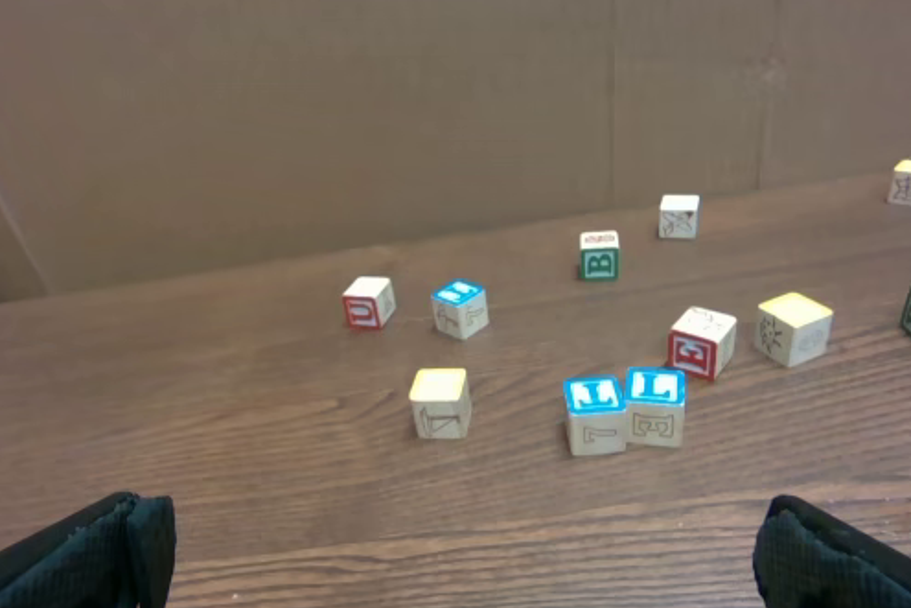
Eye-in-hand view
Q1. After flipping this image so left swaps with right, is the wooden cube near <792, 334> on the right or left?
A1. left

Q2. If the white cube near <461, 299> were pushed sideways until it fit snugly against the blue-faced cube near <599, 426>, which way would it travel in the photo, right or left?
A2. right

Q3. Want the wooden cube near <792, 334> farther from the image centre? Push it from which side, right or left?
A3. left

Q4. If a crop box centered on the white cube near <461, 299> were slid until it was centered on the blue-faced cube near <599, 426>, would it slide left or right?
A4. right

